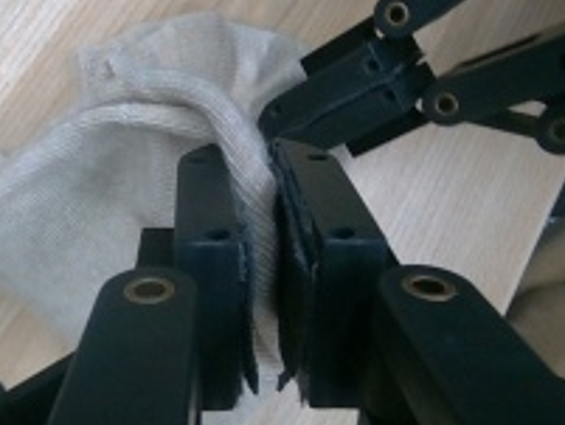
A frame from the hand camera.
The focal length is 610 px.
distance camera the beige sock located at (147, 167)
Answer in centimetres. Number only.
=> 13.2
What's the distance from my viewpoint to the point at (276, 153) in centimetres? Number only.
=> 11.7
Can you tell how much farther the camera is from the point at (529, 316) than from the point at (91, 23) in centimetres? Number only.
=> 10.4
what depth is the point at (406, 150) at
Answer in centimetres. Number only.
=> 18.9
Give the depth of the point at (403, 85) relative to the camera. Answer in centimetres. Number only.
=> 13.6
